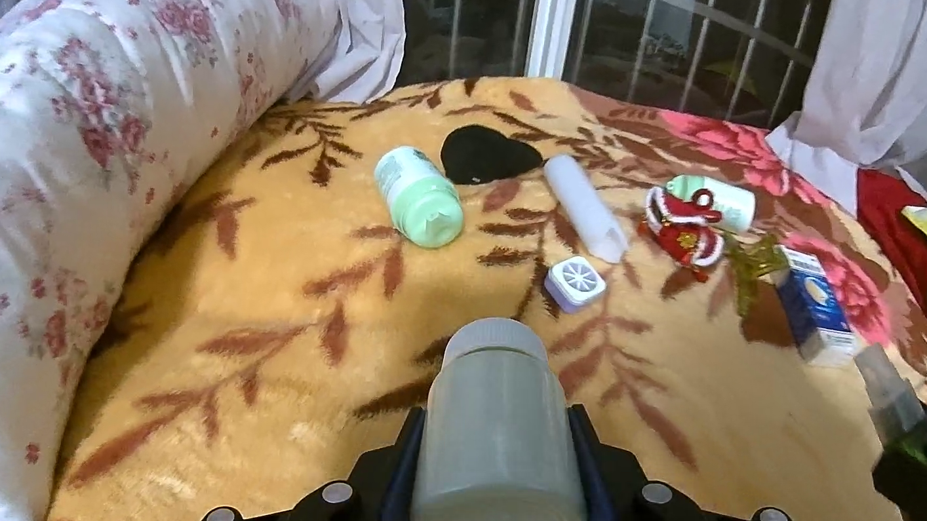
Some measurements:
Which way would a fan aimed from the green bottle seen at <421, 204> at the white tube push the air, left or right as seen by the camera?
right
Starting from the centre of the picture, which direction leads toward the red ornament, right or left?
right
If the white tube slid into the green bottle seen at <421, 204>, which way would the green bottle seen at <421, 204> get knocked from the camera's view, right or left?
left
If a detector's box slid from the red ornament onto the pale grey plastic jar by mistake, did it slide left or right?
left
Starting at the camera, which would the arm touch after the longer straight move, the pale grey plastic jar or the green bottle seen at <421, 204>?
the green bottle
